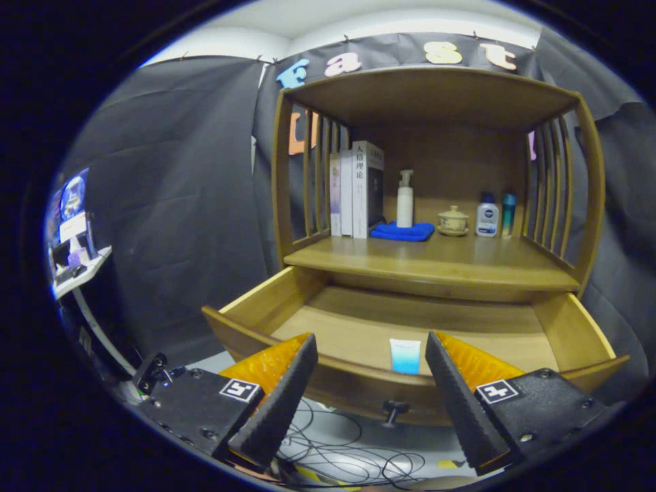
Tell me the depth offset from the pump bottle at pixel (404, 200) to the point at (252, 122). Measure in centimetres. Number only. 52.5
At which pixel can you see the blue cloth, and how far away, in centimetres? (402, 232), 49.0 centimeters
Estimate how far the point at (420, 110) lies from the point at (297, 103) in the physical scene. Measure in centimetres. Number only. 29.7
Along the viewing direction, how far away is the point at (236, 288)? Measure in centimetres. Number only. 122.6
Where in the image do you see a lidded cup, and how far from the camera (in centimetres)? (452, 221), 48.1 centimeters
